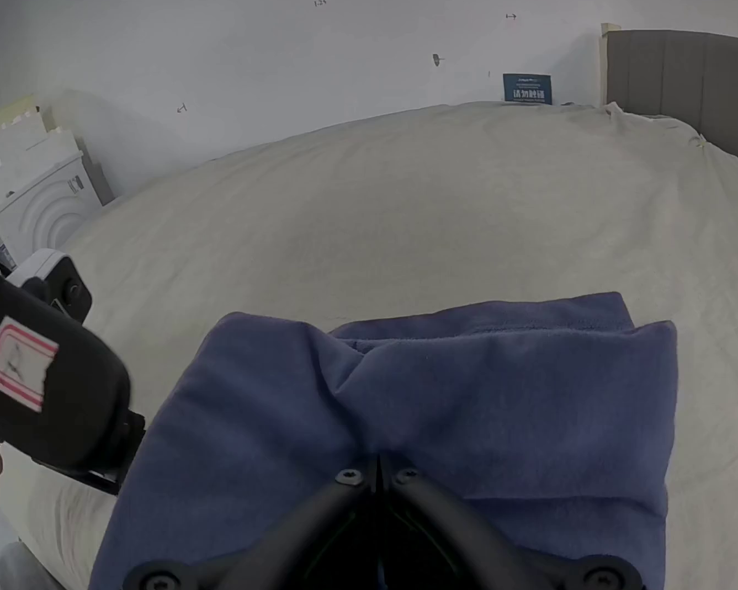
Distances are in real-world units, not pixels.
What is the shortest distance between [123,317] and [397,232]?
28.7cm

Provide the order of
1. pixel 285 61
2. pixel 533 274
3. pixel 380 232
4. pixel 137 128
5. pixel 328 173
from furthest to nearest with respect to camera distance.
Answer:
pixel 137 128 > pixel 285 61 > pixel 328 173 > pixel 380 232 > pixel 533 274

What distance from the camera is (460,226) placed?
0.253 m

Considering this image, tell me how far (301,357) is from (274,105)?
3.777 feet

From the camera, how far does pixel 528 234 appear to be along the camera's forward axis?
0.748ft

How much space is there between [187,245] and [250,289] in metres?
0.176

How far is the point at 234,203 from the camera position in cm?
42.3

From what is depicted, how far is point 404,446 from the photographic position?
108mm

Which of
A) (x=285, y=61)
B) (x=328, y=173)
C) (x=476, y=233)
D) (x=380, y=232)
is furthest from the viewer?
(x=285, y=61)

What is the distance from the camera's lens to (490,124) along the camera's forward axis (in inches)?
20.94

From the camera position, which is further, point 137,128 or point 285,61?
point 137,128

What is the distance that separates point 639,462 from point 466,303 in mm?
130

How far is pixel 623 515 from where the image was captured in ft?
0.244

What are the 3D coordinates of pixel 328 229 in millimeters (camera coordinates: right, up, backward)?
(-38, 62, -292)

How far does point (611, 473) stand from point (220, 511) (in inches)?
6.17

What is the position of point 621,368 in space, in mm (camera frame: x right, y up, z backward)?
(103, -28, -98)

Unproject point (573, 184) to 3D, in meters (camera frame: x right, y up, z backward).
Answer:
(0.219, 0.125, -0.281)

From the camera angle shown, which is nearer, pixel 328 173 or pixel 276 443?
pixel 276 443

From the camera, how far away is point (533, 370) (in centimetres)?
10.7

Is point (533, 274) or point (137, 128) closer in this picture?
point (533, 274)

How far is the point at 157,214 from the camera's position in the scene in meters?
0.538

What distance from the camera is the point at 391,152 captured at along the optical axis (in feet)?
1.508

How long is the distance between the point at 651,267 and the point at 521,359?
0.556 ft
